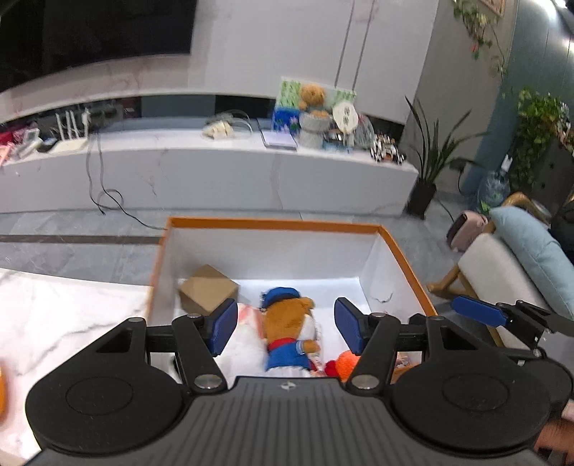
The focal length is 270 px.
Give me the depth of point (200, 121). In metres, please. Around 1.256 metres
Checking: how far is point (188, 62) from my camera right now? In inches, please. Around 38.1 inches
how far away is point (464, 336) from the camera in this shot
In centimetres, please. Around 7.5 centimetres
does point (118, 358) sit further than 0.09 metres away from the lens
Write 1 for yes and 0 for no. 0
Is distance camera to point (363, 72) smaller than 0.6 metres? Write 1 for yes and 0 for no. 0
